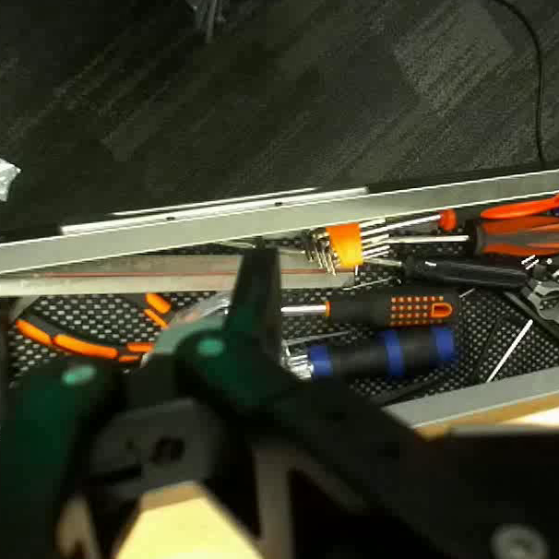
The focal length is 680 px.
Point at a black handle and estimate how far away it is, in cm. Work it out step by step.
Position in the image: (404, 352)
Opposite edges: (310, 360), (455, 348)
Apparent span = √((455 − 310)² + (360 − 348)²) = 145 px
Real span ≈ 11.9 cm
Depth = focal length × real span ÷ apparent span = 680 × 11.9 ÷ 145 = 55.8 cm
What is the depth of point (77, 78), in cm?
109.3
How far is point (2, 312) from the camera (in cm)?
46.9
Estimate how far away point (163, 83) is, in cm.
112.7
